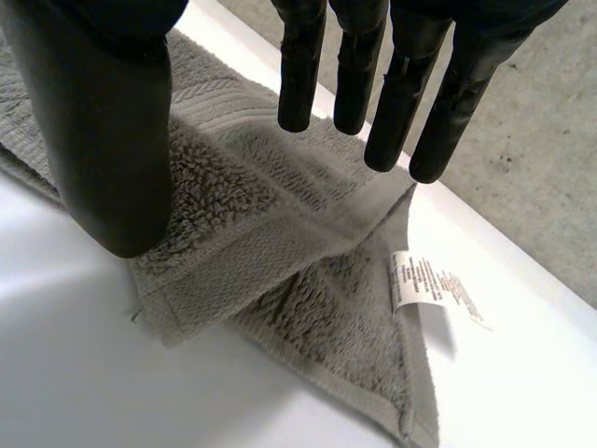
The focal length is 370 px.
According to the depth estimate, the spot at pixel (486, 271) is 34.8 cm from the camera.
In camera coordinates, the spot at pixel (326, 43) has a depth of 58.7 cm.
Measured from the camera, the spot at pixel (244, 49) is 54.0 cm away.
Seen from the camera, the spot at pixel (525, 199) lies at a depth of 47.5 cm.
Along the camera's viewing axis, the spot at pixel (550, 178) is 45.7 cm out.
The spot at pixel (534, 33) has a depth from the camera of 44.5 cm.
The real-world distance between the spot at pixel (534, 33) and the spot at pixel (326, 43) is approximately 28.6 cm.
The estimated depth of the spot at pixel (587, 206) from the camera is 44.2 cm.
